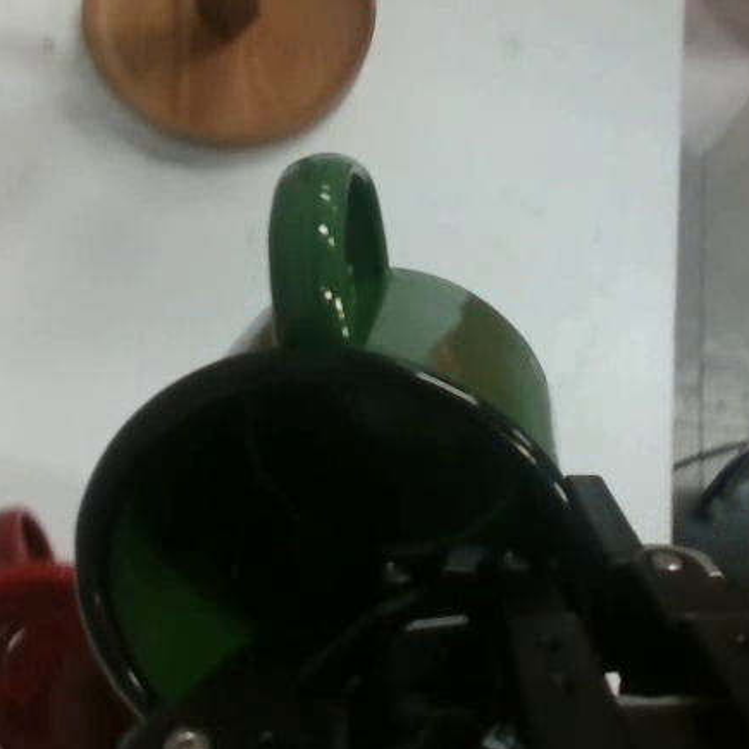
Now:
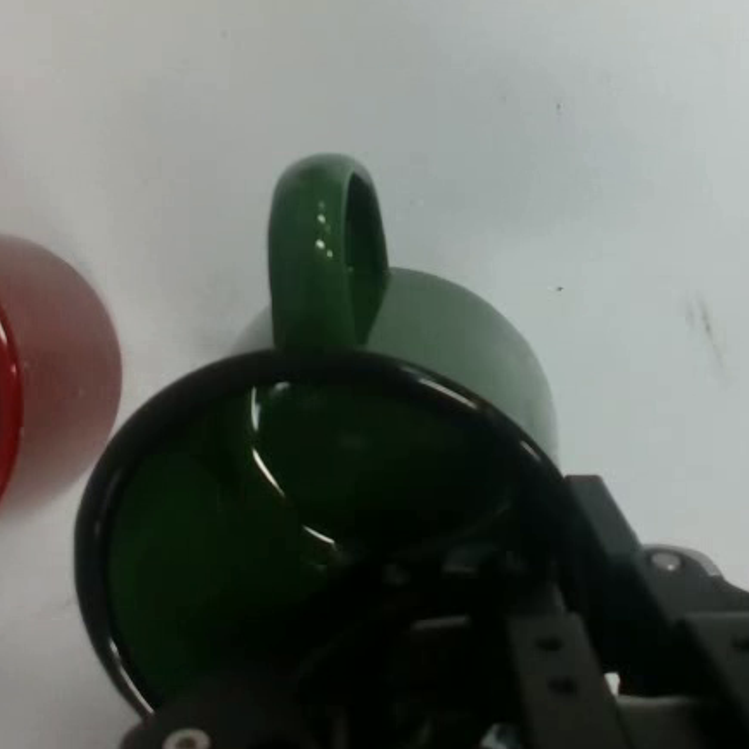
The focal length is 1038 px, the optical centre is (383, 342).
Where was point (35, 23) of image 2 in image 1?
hidden
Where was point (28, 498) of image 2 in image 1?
out of view
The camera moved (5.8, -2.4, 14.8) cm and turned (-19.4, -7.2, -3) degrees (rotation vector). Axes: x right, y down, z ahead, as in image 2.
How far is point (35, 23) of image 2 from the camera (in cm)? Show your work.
Same point in image 1: hidden, so can't triangulate
Depth by eye ≈ 33.2 cm
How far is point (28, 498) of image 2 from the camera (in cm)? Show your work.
Same point in image 1: out of view, so can't triangulate
Depth by eye ≈ 27.9 cm
